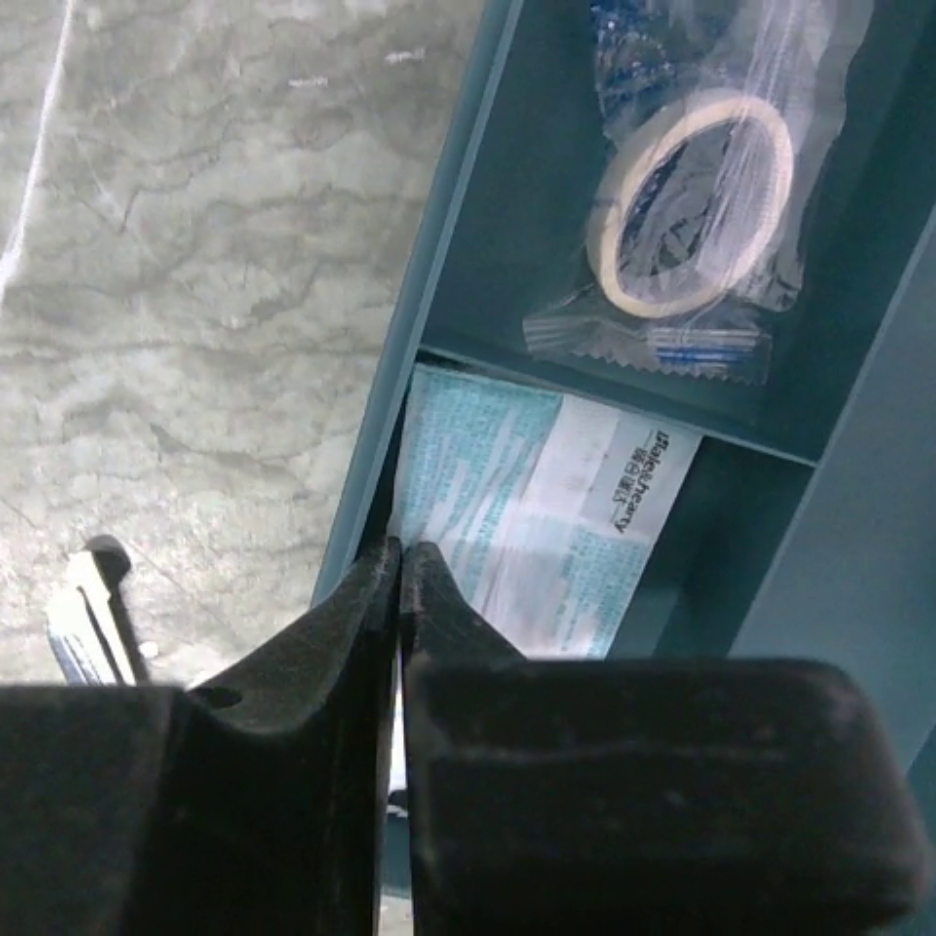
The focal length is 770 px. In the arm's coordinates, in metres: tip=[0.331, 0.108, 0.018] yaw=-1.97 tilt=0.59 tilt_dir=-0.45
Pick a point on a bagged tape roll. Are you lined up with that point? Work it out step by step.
Bagged tape roll: at (716, 108)
Going straight down, the gripper lands at: (417, 530)
Offset right in the picture: about 0.045 m
Offset up in the picture: about 0.078 m
Picture right, in the arm's axes = (cos(yaw), sin(yaw)) = (cos(-1.97), sin(-1.97)) = (-0.389, -0.921)
Picture up, in the arm's axes = (-sin(yaw), cos(yaw)) = (0.921, -0.389)
Move = offset right * picture right + offset up * picture up = 0.045 * (-0.389, -0.921) + 0.078 * (0.921, -0.389) = (0.054, -0.072) m
Goal = tip + move = (0.331, 0.108) + (0.054, -0.072) = (0.385, 0.036) m
Length of the move = sqrt(0.054^2 + (-0.072)^2) = 0.090 m
Lined up (within 0.02 m)? 0.090 >= 0.02, so no
